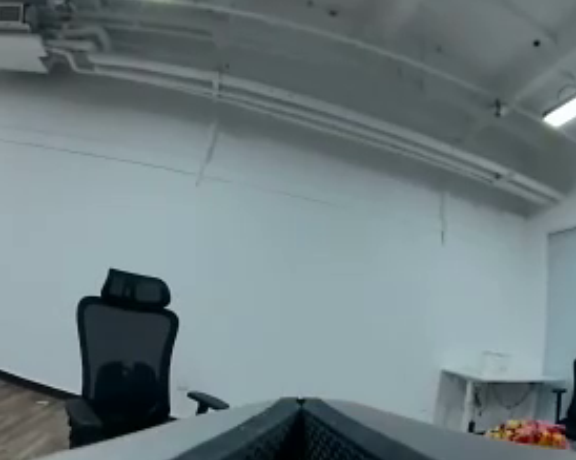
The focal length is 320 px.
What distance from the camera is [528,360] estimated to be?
2.839 meters

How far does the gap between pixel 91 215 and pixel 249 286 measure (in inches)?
58.82

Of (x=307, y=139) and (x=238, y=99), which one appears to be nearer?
(x=238, y=99)

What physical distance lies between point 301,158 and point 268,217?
2.217 ft

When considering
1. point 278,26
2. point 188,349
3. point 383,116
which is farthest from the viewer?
point 383,116

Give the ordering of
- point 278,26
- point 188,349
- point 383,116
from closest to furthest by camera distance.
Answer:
point 188,349 → point 278,26 → point 383,116

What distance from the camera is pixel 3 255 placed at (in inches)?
88.09

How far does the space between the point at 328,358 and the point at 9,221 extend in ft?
10.130

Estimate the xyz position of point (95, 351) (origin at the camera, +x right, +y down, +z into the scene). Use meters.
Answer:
(-0.828, 0.515, 1.186)

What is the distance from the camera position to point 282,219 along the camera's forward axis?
2.783 m

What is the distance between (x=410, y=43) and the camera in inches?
108.38

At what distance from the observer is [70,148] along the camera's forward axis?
8.431 ft

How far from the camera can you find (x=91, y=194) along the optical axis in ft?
8.260

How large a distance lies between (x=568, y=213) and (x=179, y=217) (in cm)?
398.1

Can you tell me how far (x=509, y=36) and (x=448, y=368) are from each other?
320.3cm

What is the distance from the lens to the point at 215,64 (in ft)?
9.206

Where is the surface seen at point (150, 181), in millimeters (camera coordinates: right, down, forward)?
(-1202, -429, 2644)

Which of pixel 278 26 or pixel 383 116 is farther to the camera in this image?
pixel 383 116

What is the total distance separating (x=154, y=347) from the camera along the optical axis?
1421 millimetres

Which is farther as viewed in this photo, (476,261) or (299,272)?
(476,261)

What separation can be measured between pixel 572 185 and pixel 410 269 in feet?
7.050

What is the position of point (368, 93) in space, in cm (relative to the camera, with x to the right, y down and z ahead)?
(81.2, -139.4, 303.0)

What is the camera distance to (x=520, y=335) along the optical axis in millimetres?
2912
